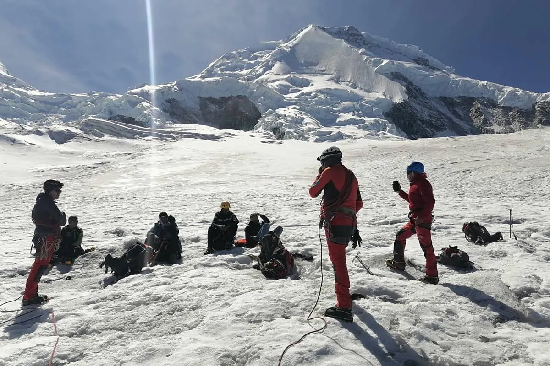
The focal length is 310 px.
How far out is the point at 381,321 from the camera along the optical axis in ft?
12.7

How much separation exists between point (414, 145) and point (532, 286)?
30898 mm

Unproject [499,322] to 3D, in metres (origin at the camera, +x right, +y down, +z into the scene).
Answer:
(2.92, 1.82, 3.98)

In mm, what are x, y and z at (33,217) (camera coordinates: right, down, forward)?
(-4173, 589, 5281)

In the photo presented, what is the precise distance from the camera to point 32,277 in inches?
197

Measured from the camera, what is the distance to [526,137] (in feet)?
93.6

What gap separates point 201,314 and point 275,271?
1721 millimetres

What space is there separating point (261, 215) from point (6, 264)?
5.86 metres

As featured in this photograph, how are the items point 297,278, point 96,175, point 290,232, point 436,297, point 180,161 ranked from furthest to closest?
point 180,161
point 96,175
point 290,232
point 297,278
point 436,297

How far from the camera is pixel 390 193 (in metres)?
17.0

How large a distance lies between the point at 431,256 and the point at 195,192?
15122 mm

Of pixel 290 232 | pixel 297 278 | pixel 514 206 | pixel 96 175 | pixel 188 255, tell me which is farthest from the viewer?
pixel 96 175

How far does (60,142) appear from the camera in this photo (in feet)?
155

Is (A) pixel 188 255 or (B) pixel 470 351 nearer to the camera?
(B) pixel 470 351

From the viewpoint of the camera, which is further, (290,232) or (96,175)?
(96,175)

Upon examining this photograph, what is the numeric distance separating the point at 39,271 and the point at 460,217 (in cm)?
1108

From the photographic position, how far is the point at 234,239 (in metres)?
8.07

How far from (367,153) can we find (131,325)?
32.0 meters

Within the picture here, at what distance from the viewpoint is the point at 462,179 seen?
18.4 meters

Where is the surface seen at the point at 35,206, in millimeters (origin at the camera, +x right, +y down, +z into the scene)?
(-4143, 400, 5293)

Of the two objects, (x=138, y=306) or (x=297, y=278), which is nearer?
(x=138, y=306)

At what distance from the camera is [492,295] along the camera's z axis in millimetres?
4523

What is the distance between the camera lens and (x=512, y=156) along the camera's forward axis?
21422mm
